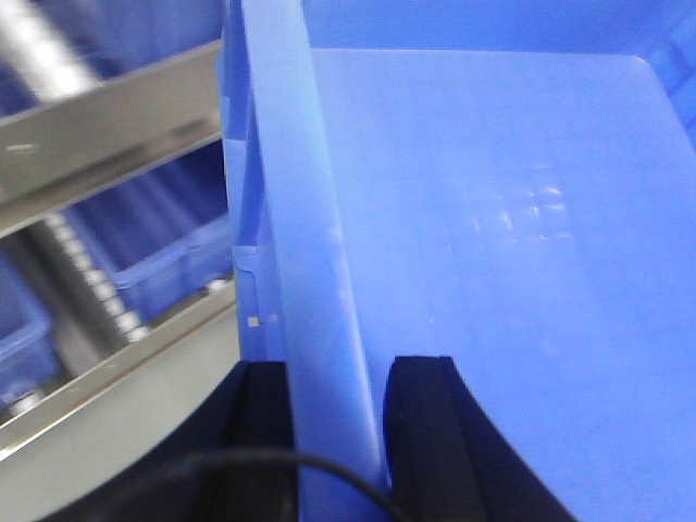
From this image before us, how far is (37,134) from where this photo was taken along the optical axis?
355 millimetres

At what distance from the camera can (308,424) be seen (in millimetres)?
94

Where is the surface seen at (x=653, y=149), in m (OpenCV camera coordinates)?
(0.216, -0.060, 0.370)

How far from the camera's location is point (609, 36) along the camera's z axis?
1.221ft

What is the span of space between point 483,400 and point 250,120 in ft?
0.63

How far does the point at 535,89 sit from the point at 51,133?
0.32 m

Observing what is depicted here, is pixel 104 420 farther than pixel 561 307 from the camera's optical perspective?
Yes

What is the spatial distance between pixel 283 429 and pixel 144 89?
1.158 feet

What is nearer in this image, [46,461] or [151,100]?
[151,100]

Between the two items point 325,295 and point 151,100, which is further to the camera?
point 151,100

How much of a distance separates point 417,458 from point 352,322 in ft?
0.11

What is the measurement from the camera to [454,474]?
76 millimetres

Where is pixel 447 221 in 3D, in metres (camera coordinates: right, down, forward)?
(0.064, -0.009, 0.309)

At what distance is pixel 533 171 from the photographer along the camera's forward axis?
333 millimetres

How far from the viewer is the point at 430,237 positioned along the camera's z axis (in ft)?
0.99

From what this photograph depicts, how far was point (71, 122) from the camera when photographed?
0.36m

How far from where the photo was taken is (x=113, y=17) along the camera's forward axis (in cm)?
39.0

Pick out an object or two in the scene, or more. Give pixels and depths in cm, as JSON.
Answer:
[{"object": "empty blue bin", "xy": [489, 218], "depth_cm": 31.7}]
